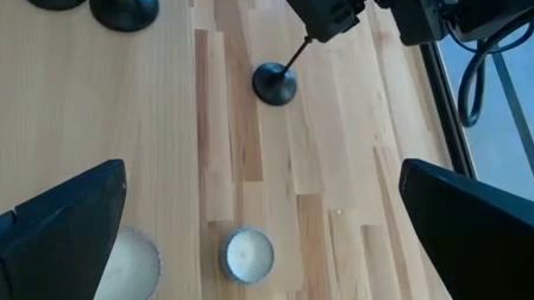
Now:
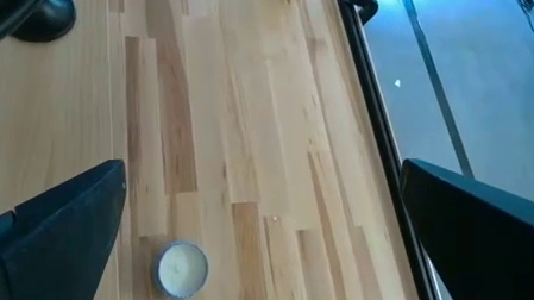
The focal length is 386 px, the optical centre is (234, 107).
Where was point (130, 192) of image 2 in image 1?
[199, 178]
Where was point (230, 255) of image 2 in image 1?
[294, 245]
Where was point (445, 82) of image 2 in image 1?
[516, 82]
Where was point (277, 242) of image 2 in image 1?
[341, 235]
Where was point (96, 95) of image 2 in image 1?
[177, 84]
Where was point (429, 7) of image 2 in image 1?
hidden
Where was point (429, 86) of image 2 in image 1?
[498, 85]
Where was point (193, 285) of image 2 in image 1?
[259, 270]
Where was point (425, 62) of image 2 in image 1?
[493, 60]
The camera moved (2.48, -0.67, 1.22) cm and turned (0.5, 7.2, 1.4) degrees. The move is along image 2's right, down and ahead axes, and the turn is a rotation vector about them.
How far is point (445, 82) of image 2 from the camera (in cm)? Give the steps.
Same point in image 1: (516, 82)
Lens distortion: small
Without the rotation = (516, 82) rotated by (-0.5, -7.2, -1.4) degrees = (447, 81)
Disparity in x = 447 - 445 = 2 px, too small to triangulate
Depth by eye ≈ 215.6 cm
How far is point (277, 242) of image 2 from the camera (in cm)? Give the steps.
Same point in image 1: (341, 235)
Lens distortion: small
Without the rotation = (341, 235) rotated by (-0.5, -7.2, -1.4) degrees = (294, 233)
Disparity in x = 294 - 277 = 17 px
Pixels from centre = 294 - 234 = 60 px
Depth = (focal length * move right - pixels from centre * move ahead) / disparity = (386 * 2.48 - 60 * 1.22) / 17 = (957.28 - 73.2) / 17 = 884.08 / 17 = 52.0 cm
